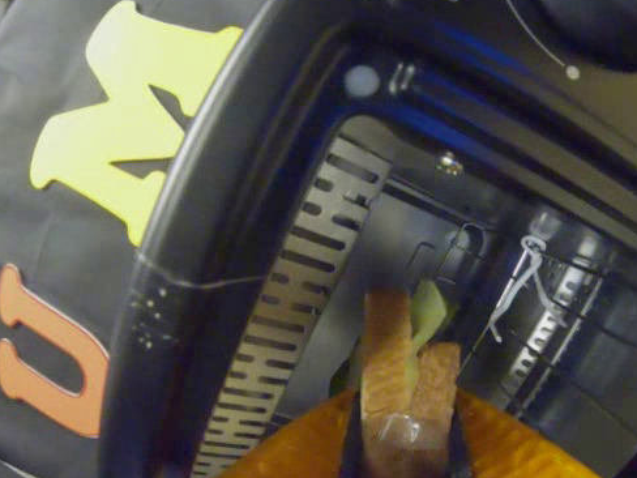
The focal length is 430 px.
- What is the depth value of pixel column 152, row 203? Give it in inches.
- Approximately 21.6 inches.
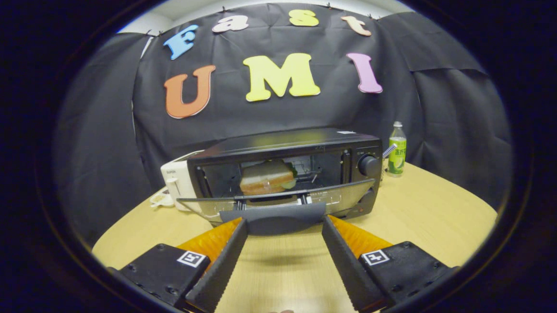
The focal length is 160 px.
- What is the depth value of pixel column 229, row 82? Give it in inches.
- Approximately 25.9 inches.
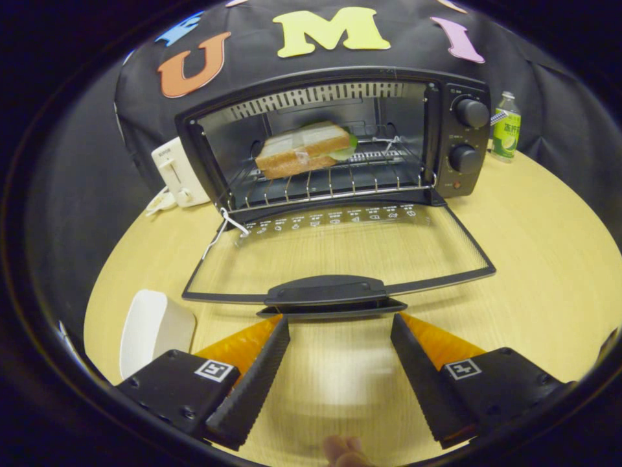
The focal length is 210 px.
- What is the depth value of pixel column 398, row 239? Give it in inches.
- Approximately 7.6 inches.
